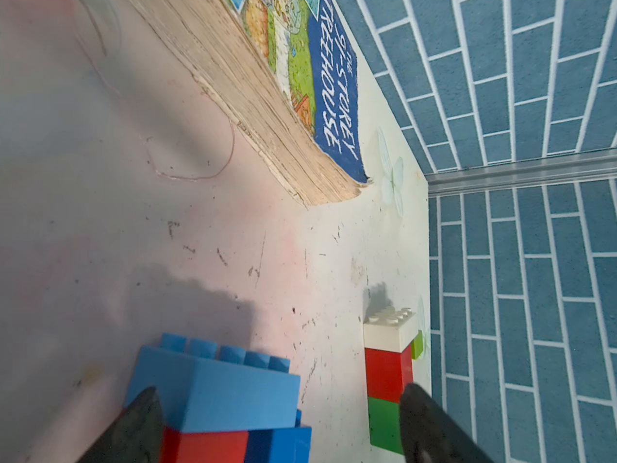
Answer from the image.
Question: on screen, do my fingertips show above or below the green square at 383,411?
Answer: The fingertips appear above the green square at 383,411 in the picture.

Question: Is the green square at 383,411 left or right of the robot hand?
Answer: Right.

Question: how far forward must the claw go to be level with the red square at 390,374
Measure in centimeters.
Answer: 11.9 centimeters along the approach axis.

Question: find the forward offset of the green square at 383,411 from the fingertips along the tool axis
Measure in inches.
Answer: 4.2 inches along the approach axis.

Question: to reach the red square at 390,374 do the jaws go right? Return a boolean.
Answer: True

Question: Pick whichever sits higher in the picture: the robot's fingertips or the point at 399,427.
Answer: In the picture, the robot's fingertips appear higher than the point at 399,427.

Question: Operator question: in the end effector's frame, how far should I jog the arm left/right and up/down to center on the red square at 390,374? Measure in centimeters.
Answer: Move 9.0 centimeters to the right and 15.2 centimeters down.

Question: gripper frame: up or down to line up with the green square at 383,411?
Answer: Shift down.

